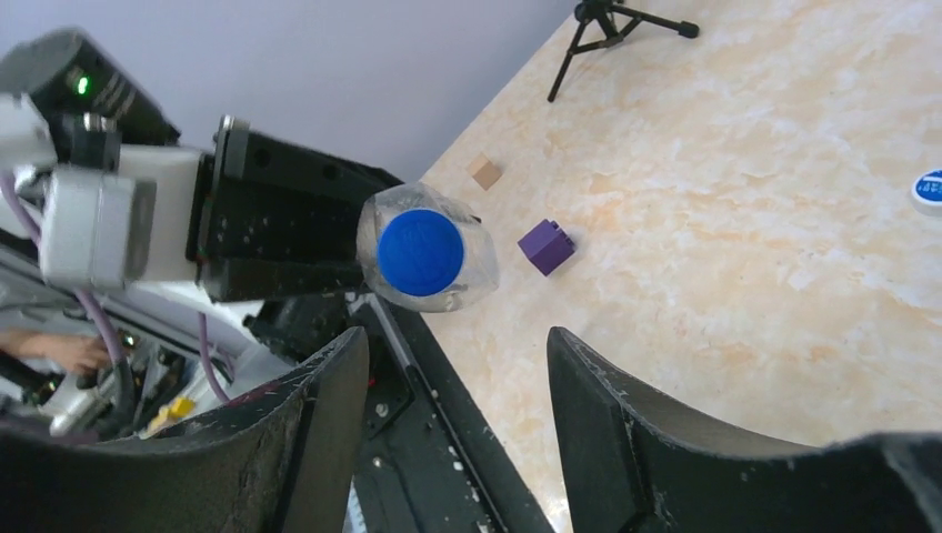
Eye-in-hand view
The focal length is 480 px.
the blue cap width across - 2.9 cm
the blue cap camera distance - 16.2 cm
